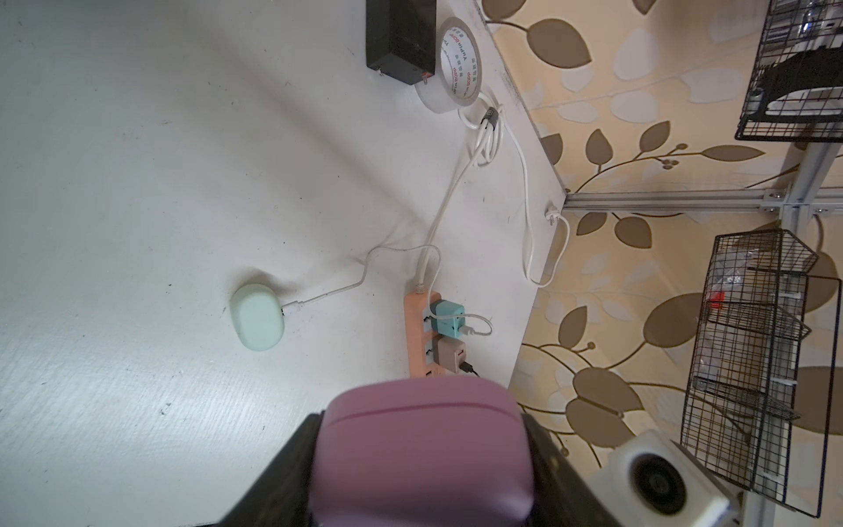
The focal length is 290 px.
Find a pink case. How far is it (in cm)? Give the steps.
Location: (423, 456)
Opposite edges: (315, 451), (528, 451)
Span in pixels = 528 - 315 = 213 px
Physical span ≈ 5.1 cm
Depth = focal length × physical span / span in pixels = 290 × 5.1 / 213 = 6.9 cm
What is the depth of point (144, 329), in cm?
23.6
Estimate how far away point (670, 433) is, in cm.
56.3
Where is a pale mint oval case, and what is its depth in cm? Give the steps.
Location: (256, 308)
Opposite edges: (248, 284), (266, 349)
Span in pixels = √((266 - 248)² + (349 - 284)²) = 67 px
Physical span ≈ 6.0 cm
Depth = focal length × physical span / span in pixels = 290 × 6.0 / 67 = 26.0 cm
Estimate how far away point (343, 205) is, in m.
0.345
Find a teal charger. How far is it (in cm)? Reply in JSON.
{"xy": [443, 308], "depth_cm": 40.7}
